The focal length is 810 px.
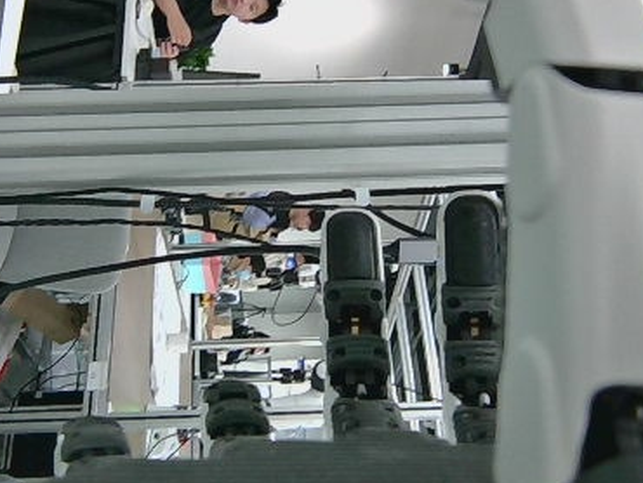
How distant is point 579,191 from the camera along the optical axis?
79 millimetres

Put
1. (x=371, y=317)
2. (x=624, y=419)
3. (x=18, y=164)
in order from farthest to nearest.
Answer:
(x=18, y=164)
(x=371, y=317)
(x=624, y=419)

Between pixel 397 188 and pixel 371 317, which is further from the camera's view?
pixel 397 188

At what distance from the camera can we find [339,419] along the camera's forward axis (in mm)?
208

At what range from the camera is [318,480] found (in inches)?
3.73

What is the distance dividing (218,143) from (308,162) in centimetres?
5.5

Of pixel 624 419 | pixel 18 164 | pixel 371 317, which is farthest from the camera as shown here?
pixel 18 164

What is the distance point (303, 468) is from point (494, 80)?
0.051 m

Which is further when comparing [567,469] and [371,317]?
[371,317]

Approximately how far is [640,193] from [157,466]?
6.2 cm

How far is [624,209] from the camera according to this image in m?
0.077

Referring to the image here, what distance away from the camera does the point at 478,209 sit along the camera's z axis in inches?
8.58

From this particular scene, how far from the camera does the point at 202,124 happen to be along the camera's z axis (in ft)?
1.564

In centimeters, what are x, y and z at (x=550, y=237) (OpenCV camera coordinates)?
(2.2, 0.0, 8.0)

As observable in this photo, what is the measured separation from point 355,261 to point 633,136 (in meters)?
0.155

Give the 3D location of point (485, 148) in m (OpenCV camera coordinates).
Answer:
(0.098, -0.056, 0.488)

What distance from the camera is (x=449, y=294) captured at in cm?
21.2

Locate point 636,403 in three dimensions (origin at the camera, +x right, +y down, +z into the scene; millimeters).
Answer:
(28, 15, 74)

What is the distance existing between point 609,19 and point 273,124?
0.401 meters

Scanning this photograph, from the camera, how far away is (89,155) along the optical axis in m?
0.466

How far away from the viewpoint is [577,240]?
7.8 cm

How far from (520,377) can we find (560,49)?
3.4 cm
